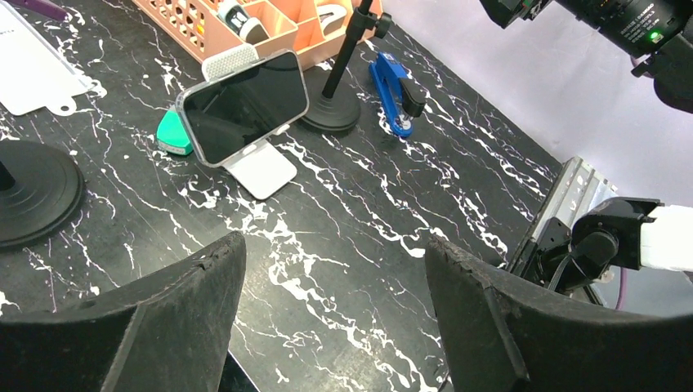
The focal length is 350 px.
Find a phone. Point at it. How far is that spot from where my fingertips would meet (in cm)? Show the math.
Where the fingertips would meet: pixel (334, 241), depth ~ 14.9 cm
Phone: pixel (241, 105), depth ~ 34.9 cm
Ahead = object depth - fingertip depth = 34.9 - 14.9 = 20.0 cm
Right of the fingertips ~ -9.5 cm
Down from the fingertips ~ -11.0 cm
Straight-line distance = sqrt(ahead**2 + right**2 + down**2) = sqrt(20.0**2 + (-9.5)**2 + (-11.0)**2) = 24.7 cm
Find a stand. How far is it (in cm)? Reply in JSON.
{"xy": [42, 180], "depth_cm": 32.6}
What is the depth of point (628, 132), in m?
0.590
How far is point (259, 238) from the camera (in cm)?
38.7
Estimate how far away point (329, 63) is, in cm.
57.4
